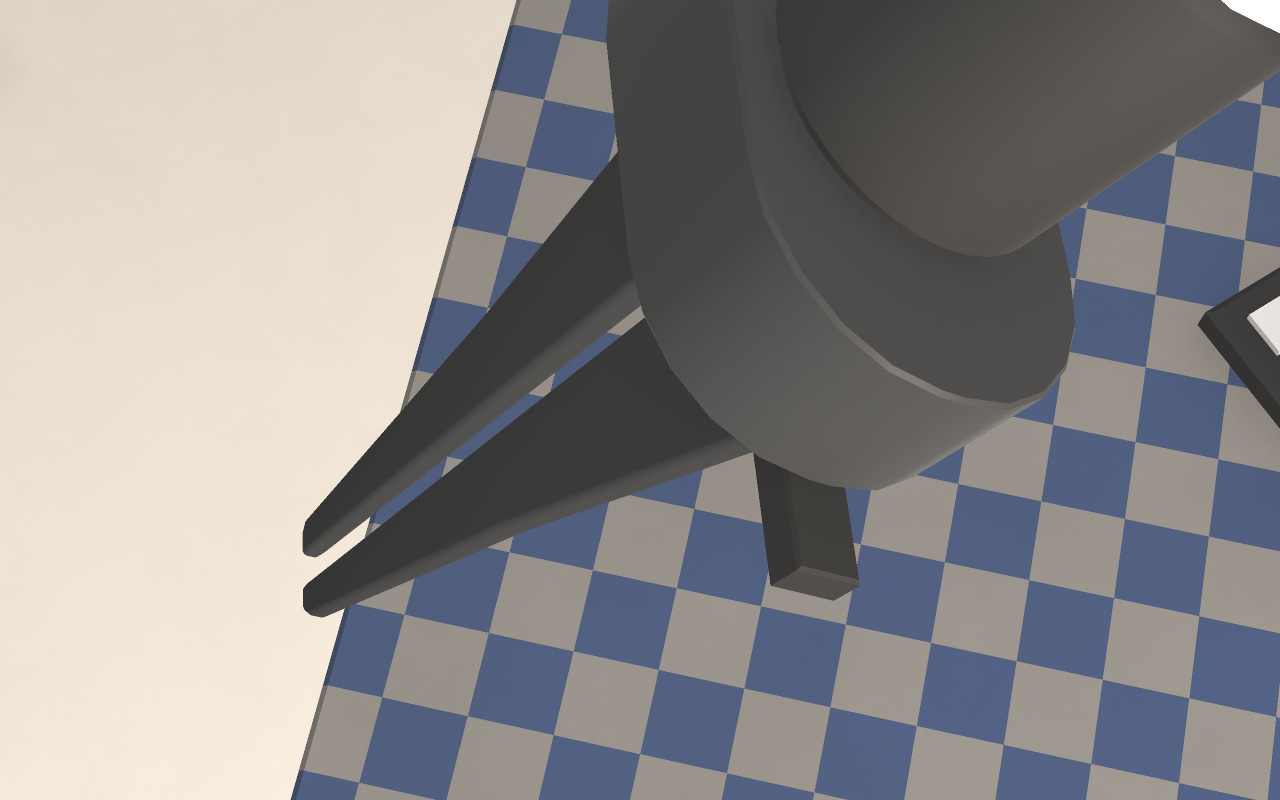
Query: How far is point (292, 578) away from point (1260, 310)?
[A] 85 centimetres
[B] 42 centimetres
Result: A
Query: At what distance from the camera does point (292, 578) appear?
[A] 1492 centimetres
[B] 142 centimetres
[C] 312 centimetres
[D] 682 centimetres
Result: B
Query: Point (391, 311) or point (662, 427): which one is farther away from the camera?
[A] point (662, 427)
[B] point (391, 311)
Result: B
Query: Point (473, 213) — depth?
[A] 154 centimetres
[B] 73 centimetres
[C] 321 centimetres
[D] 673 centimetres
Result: B
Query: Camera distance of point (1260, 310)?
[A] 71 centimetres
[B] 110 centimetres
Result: A
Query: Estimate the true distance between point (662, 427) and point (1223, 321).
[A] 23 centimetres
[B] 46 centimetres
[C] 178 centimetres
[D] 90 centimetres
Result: B
